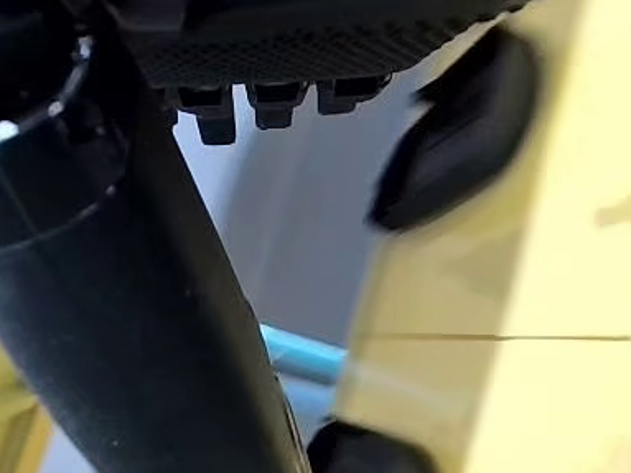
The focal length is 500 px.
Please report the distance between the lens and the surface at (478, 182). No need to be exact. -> Around 0.53m.
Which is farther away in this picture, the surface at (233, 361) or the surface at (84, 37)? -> The surface at (233, 361).
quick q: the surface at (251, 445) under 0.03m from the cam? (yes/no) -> No.
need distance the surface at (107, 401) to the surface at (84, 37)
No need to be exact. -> Around 0.05m.
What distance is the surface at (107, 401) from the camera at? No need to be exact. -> Around 0.07m.
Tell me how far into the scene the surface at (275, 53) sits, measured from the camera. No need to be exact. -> Around 0.07m.
